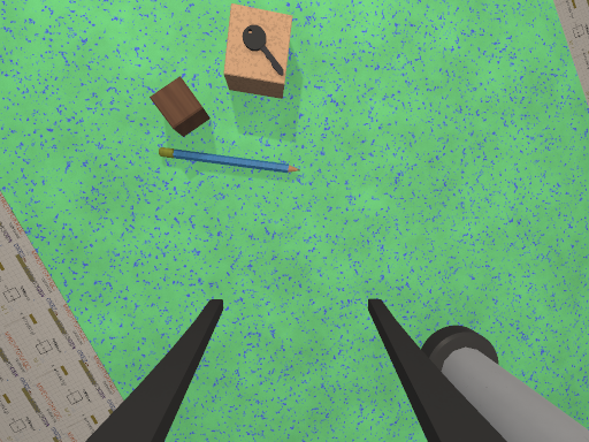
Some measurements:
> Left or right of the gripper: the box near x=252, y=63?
left
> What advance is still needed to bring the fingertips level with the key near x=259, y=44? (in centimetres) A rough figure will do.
16cm
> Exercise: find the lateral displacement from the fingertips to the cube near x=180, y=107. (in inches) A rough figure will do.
left by 4in
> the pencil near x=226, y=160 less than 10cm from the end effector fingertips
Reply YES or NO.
NO
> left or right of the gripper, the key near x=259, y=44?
left
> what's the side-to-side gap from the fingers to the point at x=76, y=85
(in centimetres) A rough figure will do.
left by 22cm
